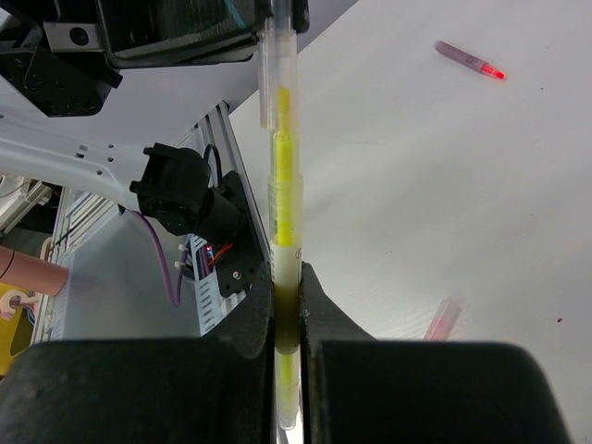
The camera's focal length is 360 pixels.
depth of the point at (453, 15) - 17.5 inches
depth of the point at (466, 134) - 14.3 inches
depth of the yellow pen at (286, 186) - 3.9 inches
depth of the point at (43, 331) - 28.1 inches
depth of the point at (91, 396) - 1.3 inches
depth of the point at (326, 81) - 21.0 inches
